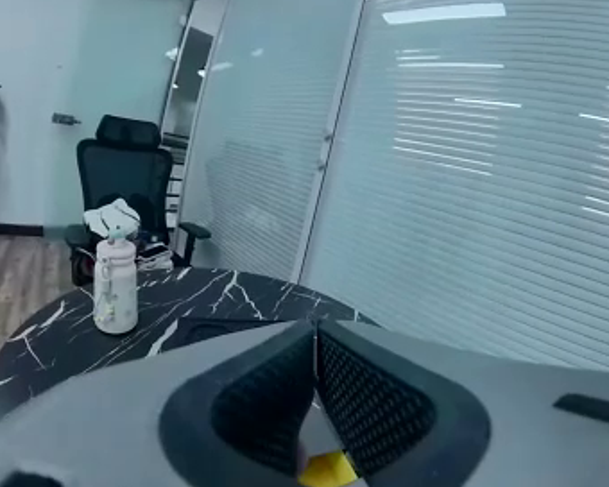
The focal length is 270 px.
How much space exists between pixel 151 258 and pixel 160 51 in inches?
77.60

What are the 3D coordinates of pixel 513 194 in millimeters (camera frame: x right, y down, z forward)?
(454, -90, 492)

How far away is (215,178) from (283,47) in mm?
714

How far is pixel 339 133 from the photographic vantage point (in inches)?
30.68

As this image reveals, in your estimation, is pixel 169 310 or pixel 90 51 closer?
pixel 169 310

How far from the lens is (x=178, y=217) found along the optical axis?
1.680m

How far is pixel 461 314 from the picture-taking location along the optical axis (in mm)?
597

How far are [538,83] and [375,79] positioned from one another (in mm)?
437

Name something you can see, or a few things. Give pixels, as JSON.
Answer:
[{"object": "box", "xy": [330, 471]}]

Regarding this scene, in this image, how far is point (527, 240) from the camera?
48.4cm

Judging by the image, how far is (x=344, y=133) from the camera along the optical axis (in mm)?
767

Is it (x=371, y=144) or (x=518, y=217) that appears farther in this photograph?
(x=371, y=144)

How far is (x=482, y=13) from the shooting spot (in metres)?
0.444

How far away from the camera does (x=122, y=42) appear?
1595mm

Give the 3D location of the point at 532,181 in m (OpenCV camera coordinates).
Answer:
(0.487, -0.111, 0.460)

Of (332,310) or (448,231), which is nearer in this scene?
(448,231)

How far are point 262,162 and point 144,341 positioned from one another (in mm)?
785

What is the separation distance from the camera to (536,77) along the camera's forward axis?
408mm
